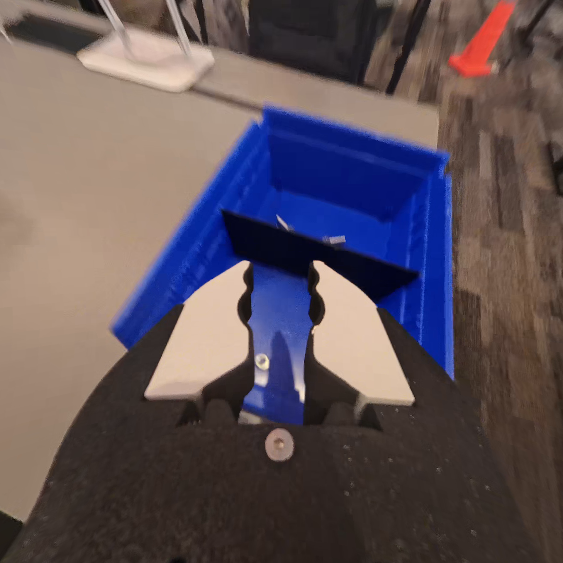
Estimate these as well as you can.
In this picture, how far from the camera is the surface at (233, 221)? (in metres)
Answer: Approximately 0.24 metres.
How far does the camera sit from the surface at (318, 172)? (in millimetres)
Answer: Approximately 313 millimetres.
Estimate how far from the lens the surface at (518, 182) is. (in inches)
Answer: Approximately 62 inches.
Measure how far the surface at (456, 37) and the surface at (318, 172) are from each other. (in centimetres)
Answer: Approximately 390 centimetres.
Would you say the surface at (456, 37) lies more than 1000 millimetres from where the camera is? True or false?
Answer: True.
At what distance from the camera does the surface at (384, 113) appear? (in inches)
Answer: Approximately 18 inches.
